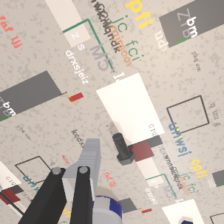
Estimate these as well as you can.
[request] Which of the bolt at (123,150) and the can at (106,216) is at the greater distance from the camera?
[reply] The can.
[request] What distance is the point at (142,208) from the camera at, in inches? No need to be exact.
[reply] About 16 in.
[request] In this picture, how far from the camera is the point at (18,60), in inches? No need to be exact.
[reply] About 11 in.
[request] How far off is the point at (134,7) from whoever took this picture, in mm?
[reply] About 245 mm.
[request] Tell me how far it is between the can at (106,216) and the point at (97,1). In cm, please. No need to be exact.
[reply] About 33 cm.
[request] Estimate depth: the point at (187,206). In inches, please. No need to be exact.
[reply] About 16 in.
